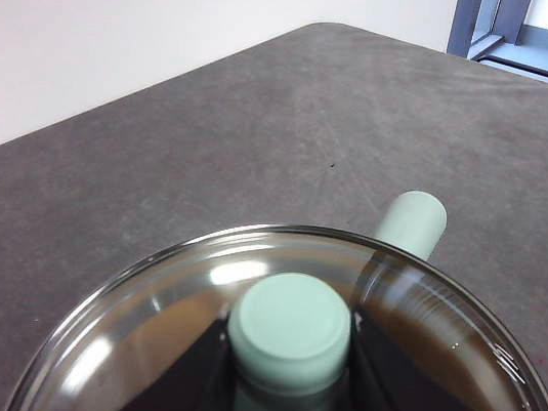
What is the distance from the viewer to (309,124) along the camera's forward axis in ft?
1.825

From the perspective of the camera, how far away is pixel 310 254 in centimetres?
18.7

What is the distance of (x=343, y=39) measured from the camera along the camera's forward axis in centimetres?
77.3

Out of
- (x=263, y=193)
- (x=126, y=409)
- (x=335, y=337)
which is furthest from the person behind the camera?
(x=263, y=193)

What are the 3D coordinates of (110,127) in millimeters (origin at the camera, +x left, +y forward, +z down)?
(187, 542, -89)

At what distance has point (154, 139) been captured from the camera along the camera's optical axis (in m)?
0.524

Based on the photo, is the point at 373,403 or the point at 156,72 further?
the point at 156,72

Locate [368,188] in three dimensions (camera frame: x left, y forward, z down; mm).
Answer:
(-94, 459, -17)

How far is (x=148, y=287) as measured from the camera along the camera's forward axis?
6.67 inches

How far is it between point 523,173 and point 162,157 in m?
0.379

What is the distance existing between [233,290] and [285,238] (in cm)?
3.0

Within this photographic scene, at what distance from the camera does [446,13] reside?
123.7 centimetres

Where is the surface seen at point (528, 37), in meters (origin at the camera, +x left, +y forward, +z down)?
(-1.634, 2.968, -1.082)

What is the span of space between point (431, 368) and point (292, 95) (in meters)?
0.498

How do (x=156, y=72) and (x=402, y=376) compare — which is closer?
(x=402, y=376)

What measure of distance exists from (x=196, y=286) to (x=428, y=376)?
10.8 centimetres

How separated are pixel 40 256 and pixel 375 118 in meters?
0.392

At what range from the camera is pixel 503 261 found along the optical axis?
1.254 feet

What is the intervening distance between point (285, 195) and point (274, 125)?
13.4 centimetres

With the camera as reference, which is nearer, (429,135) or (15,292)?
(15,292)

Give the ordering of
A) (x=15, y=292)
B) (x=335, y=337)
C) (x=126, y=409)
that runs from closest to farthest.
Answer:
(x=126, y=409) → (x=335, y=337) → (x=15, y=292)

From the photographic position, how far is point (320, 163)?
49.3 centimetres

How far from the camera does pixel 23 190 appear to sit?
0.450m
